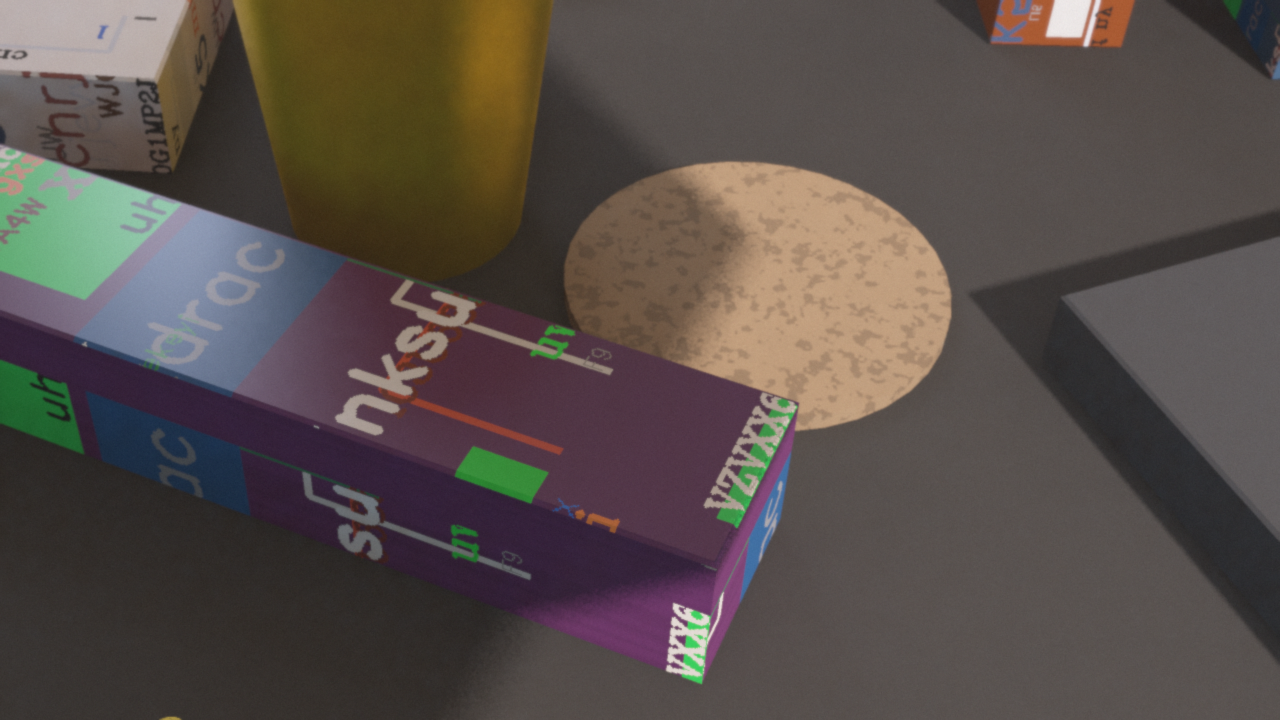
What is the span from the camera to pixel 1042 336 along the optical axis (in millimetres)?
386

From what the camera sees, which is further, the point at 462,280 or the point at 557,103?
the point at 557,103

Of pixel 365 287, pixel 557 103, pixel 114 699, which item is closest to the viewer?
pixel 114 699

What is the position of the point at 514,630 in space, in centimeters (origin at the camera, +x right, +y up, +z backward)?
(-2.4, -5.1, -31.9)

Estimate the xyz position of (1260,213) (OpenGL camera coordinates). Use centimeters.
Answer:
(15.6, 3.7, -42.4)

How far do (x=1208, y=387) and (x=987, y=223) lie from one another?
8.4 centimetres

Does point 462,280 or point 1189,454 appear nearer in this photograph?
point 1189,454

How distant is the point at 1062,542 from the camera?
34.2cm

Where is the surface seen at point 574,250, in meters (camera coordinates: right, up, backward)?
(-0.015, 0.026, -0.393)

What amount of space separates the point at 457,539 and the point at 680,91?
178 millimetres

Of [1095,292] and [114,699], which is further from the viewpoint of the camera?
[1095,292]

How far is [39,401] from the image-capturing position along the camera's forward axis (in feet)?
1.11

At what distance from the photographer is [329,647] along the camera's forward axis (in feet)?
1.03

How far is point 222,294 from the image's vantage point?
0.33 meters

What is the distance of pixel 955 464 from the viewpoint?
0.36 meters

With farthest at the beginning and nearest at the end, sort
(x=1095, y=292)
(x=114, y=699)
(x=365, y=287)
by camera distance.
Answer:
(x=1095, y=292)
(x=365, y=287)
(x=114, y=699)

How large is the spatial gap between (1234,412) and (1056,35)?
164 millimetres

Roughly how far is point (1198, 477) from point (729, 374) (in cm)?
9.9

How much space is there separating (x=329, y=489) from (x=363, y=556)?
0.058 feet

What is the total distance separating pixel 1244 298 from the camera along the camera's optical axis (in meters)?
0.37

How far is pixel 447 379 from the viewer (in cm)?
31.7

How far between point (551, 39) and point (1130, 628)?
0.753 ft

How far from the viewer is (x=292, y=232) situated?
399mm
